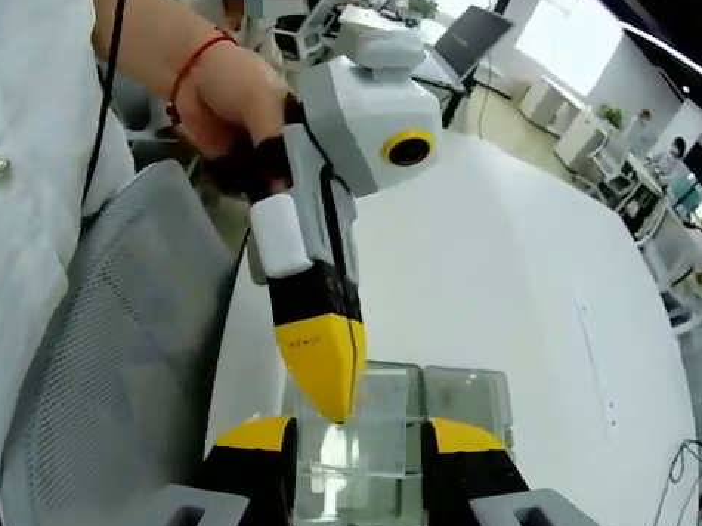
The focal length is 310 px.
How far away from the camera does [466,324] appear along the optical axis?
383mm

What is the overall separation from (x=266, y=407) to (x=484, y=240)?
1.379ft

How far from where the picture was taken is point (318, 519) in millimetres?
208

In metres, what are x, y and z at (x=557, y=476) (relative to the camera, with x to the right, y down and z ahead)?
(0.272, 0.277, 0.271)

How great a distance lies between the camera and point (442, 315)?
0.382 m

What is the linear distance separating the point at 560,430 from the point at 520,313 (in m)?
0.189

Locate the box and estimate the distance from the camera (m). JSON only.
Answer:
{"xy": [382, 504], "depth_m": 0.231}

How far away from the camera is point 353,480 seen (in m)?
0.241

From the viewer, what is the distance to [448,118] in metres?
0.878

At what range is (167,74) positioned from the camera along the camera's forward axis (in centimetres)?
14.9

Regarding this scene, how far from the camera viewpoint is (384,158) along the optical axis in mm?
157

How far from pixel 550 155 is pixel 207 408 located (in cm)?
408.6

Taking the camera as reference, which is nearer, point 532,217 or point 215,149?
point 215,149

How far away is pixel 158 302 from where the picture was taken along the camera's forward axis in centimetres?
23.9

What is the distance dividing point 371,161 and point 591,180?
13.175 feet

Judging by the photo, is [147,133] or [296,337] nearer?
[296,337]

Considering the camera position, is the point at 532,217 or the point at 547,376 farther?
the point at 532,217

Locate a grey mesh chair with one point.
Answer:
(124,365)

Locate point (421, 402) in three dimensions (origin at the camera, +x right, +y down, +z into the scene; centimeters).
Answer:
(6.6, 13.1, 26.8)
